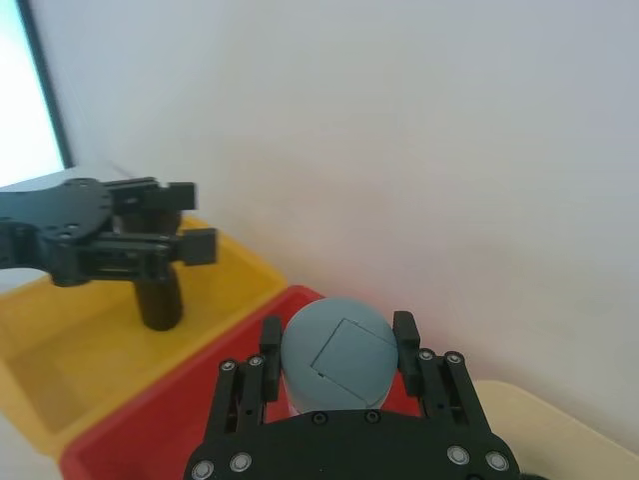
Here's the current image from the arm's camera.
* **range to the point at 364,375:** 152 mm
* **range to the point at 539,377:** 309 mm
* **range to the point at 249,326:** 334 mm
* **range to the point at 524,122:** 240 mm
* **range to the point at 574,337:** 274 mm
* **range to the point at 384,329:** 162 mm
